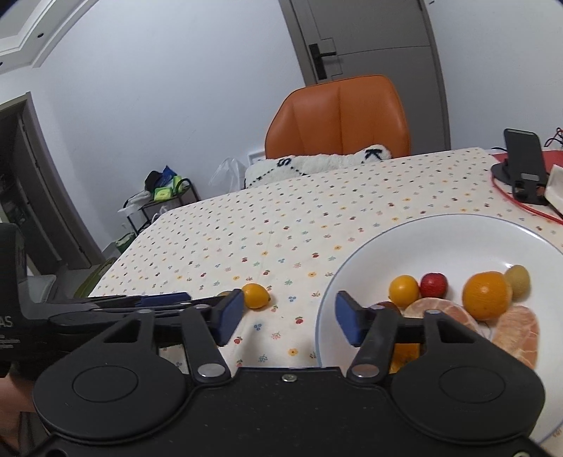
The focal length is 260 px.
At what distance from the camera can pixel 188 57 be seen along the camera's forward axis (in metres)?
1.386

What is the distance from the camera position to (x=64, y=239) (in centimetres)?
215.0

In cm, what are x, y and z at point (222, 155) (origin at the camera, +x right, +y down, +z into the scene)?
(-47.7, -55.0, 176.9)

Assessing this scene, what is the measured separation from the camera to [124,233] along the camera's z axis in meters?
2.266

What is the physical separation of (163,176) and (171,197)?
0.193 m

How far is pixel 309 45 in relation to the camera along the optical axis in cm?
128.5

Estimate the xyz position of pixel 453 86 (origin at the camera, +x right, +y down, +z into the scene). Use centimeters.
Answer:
(96.9, -86.8, 115.4)

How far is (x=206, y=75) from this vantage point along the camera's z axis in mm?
1456

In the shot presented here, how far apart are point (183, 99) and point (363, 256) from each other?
1832mm

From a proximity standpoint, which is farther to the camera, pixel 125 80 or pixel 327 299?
pixel 125 80

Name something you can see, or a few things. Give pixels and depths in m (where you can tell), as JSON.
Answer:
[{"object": "white plate", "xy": [440, 238], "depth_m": 0.206}, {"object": "small orange", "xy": [256, 295], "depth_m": 0.234}, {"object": "green kiwi", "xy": [517, 280]}, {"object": "red fruit", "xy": [434, 285], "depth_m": 0.170}]

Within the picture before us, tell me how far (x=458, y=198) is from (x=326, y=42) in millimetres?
1462

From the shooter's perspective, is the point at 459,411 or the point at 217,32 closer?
the point at 459,411

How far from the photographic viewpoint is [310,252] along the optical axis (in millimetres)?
290

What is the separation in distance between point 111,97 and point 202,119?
891mm

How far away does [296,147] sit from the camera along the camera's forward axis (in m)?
0.817

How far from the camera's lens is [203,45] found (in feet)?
4.395
